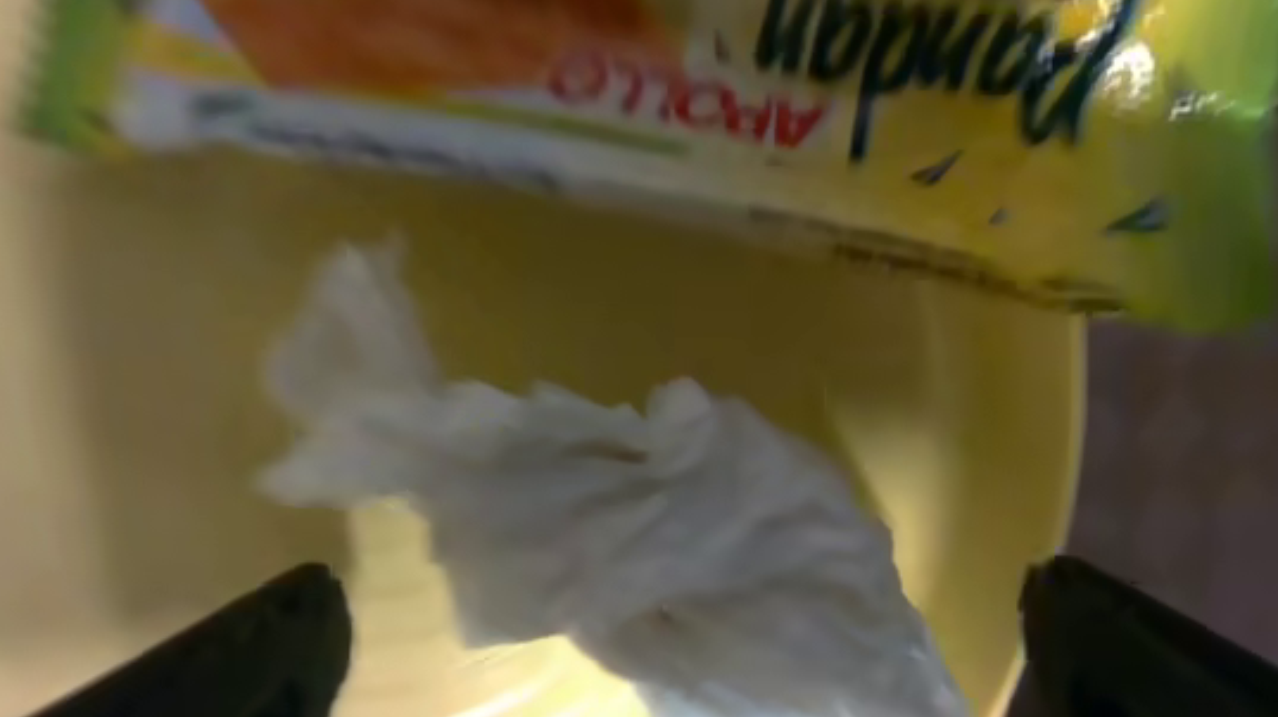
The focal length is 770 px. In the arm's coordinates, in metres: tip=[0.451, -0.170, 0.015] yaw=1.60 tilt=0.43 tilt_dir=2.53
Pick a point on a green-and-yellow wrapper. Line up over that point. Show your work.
Green-and-yellow wrapper: pixel (675, 65)
Spot straight below the gripper: (672, 601)
Offset right in the image ≈ 0.000 m
Offset up in the image ≈ 0.064 m
Image right, in the arm's axes = (cos(yaw), sin(yaw)) = (cos(1.60), sin(1.60)) = (-0.029, 1.000)
Image up, in the arm's axes = (-sin(yaw), cos(yaw)) = (-1.000, -0.029)
Move = offset right × image right + offset up × image up = 0.000 × (-0.029, 1.000) + 0.064 × (-1.000, -0.029) = (-0.064, -0.002) m
Target = tip + move = (0.451, -0.170) + (-0.064, -0.002) = (0.387, -0.172) m
Length of the move = √((-0.064)² + (-0.002)²) = 0.064 m
Already lined up (within 0.02 m)? 0.064 ≥ 0.02, so no
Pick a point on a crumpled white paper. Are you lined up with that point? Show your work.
Crumpled white paper: pixel (625, 523)
Spot straight below the gripper: (672, 601)
Offset right in the image ≈ -0.008 m
Offset up in the image ≈ 0.013 m
Image right, in the arm's axes = (cos(yaw), sin(yaw)) = (cos(1.60), sin(1.60)) = (-0.029, 1.000)
Image up, in the arm's axes = (-sin(yaw), cos(yaw)) = (-1.000, -0.029)
Move = offset right × image right + offset up × image up = -0.008 × (-0.029, 1.000) + 0.013 × (-1.000, -0.029) = (-0.013, -0.008) m
Target = tip + move = (0.451, -0.170) + (-0.013, -0.008) = (0.438, -0.178) m
Length of the move = √((-0.013)² + (-0.008)²) = 0.015 m
Lined up (within 0.02 m)? 0.015 < 0.02, so yes
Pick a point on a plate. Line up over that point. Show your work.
Plate: pixel (129, 376)
Spot straight below the gripper: (672, 601)
Offset right in the image ≈ -0.064 m
Offset up in the image ≈ 0.027 m
Image right, in the arm's axes = (cos(yaw), sin(yaw)) = (cos(1.60), sin(1.60)) = (-0.029, 1.000)
Image up, in the arm's axes = (-sin(yaw), cos(yaw)) = (-1.000, -0.029)
Move = offset right × image right + offset up × image up = -0.064 × (-0.029, 1.000) + 0.027 × (-1.000, -0.029) = (-0.025, -0.065) m
Target = tip + move = (0.451, -0.170) + (-0.025, -0.065) = (0.426, -0.235) m
Length of the move = √((-0.025)² + (-0.065)²) = 0.070 m
Already lined up (within 0.02 m)? 0.070 ≥ 0.02, so no
